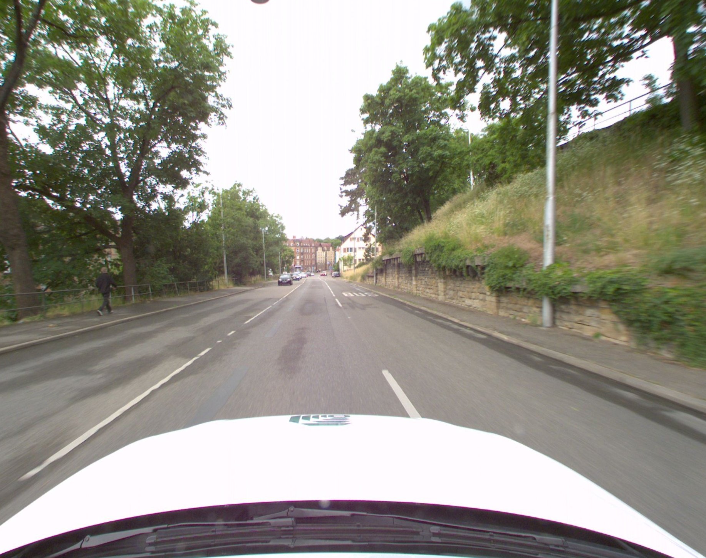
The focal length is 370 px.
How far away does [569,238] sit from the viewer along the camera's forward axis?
10684 mm

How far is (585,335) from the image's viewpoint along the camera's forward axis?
836 cm

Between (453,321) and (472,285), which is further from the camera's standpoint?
(472,285)

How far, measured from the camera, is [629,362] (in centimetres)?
626

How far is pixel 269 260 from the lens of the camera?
73.9 meters

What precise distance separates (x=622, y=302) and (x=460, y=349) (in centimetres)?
297

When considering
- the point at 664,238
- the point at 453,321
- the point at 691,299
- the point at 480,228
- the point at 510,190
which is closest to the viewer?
the point at 691,299

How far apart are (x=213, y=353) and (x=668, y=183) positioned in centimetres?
1240

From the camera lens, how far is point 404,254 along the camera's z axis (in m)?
23.8

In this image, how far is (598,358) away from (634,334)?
115 centimetres

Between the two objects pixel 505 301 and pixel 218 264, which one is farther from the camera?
pixel 218 264

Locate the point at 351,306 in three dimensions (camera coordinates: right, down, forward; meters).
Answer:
(-0.16, 1.18, 16.57)

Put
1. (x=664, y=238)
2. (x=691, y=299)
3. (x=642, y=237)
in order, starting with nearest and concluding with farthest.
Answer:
(x=691, y=299), (x=664, y=238), (x=642, y=237)

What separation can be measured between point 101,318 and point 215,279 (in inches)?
878

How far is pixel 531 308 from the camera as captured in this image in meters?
10.7

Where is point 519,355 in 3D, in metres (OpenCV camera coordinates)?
(3.00, 1.37, 7.25)

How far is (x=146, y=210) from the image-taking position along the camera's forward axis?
20.3 meters

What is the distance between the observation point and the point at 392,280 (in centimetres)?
3020

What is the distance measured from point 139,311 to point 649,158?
62.0 ft

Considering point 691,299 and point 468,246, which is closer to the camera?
point 691,299

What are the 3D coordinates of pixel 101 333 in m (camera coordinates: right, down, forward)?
(-6.78, 1.46, 9.39)

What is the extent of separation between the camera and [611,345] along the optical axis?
292 inches

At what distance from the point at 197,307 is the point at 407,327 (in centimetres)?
1064
